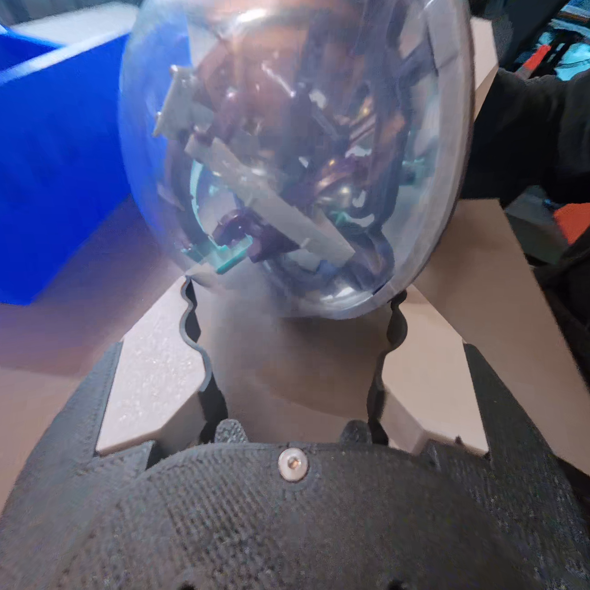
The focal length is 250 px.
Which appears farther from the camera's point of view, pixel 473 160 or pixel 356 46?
pixel 473 160

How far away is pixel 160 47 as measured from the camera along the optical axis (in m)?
0.077

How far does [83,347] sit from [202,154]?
0.145 m

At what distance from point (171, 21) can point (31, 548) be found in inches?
5.10

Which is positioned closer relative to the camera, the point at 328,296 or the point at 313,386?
the point at 328,296

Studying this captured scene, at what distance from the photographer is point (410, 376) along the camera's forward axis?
0.073 metres

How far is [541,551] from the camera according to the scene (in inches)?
1.69

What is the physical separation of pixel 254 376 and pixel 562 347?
0.260 metres

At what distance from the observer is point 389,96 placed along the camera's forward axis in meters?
0.072

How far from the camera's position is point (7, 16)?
1906 mm

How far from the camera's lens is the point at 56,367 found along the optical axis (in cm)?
14.4

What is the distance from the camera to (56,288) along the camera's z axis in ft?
0.555

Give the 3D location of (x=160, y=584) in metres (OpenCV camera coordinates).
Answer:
(-0.020, 0.043, 0.037)

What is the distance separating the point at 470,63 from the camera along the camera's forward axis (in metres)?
0.062

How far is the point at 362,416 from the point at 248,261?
0.124 metres

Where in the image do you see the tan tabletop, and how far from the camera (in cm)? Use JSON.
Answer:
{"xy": [478, 319], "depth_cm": 21.4}

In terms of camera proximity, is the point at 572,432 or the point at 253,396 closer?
the point at 253,396

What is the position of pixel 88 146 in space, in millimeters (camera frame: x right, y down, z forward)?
(-144, -103, 173)
